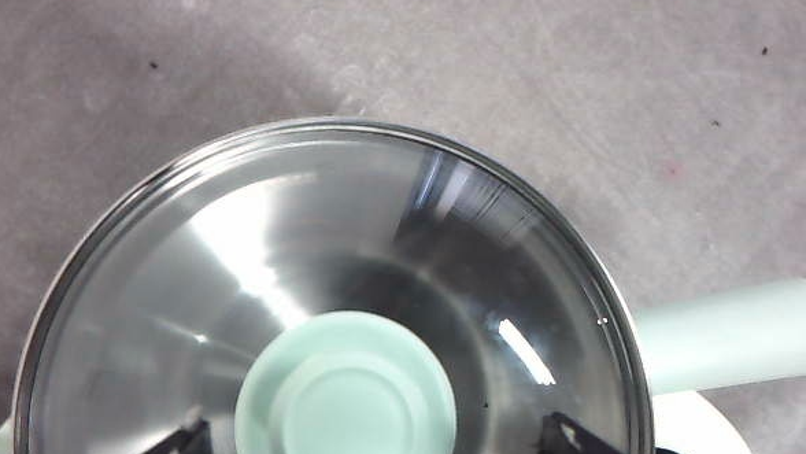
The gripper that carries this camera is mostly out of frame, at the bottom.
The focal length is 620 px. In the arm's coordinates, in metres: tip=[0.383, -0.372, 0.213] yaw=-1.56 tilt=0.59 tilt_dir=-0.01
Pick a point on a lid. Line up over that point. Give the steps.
Lid: at (342, 424)
Going straight down, the gripper lands at: (382, 435)
Gap right in the image ~ -0.008 m
Gap up in the image ~ 0.002 m
Image right, in the arm's axes = (cos(yaw), sin(yaw)) = (cos(-1.56), sin(-1.56)) = (0.011, -1.000)
Image up, in the arm's axes = (-sin(yaw), cos(yaw)) = (1.000, 0.011)
Move = gap right * image right + gap up * image up = -0.008 * (0.011, -1.000) + 0.002 * (1.000, 0.011) = (0.002, 0.008) m
Target = tip + move = (0.383, -0.372) + (0.002, 0.008) = (0.385, -0.364) m
Distance to move = sqrt(0.002**2 + 0.008**2) = 0.008 m
Lined up already (within 0.02 m)? 0.008 < 0.02, so yes
